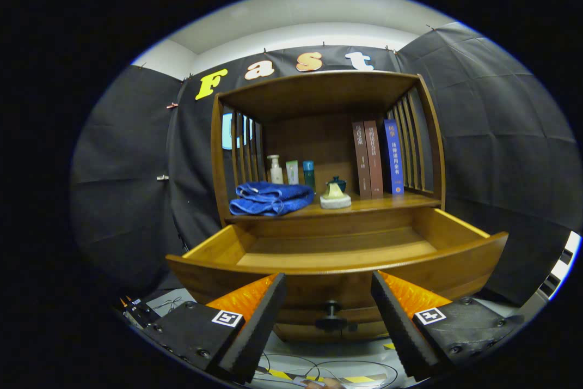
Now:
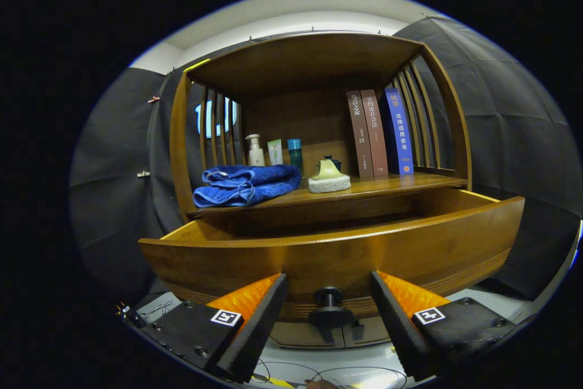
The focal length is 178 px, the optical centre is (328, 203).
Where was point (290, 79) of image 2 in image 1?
[305, 107]
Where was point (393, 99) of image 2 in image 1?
[390, 130]
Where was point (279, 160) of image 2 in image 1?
[295, 179]
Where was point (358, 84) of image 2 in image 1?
[363, 109]
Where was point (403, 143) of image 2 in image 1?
[396, 168]
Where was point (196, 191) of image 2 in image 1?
[232, 202]
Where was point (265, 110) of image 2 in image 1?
[283, 132]
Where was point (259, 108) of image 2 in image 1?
[278, 128]
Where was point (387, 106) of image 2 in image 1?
[385, 136]
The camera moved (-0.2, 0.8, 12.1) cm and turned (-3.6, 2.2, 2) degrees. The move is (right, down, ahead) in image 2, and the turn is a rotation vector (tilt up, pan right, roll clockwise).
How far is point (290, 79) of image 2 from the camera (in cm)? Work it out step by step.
Match in image 1: (305, 107)
Lens distortion: too large to triangulate
Estimated depth ≈ 43.3 cm
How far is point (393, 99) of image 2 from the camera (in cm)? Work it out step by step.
Match in image 1: (390, 130)
Lens distortion: too large to triangulate
Estimated depth ≈ 36.7 cm
